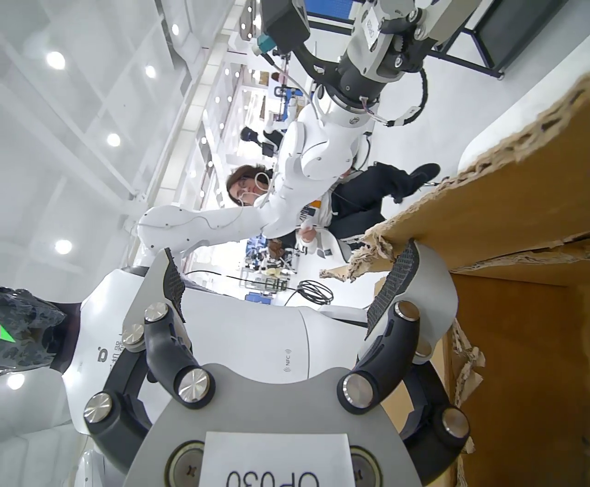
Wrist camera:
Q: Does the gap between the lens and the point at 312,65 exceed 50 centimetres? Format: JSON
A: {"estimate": false}
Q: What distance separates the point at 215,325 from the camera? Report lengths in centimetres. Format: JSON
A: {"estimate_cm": 41.8}
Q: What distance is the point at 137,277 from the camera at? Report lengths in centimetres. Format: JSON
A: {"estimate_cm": 40.2}
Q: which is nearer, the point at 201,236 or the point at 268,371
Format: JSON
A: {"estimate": "point at 268,371"}
